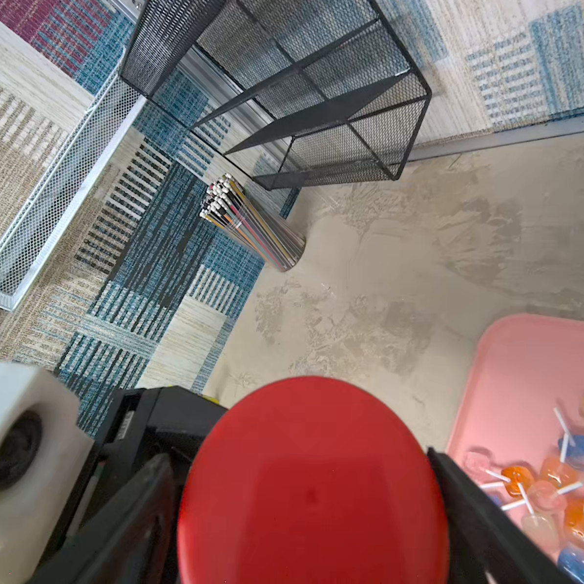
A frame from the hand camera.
Q1. Could you say whether the red lid near <313, 497> or the pink tray near <541, 359> is closer to the end effector tips?
A1. the red lid

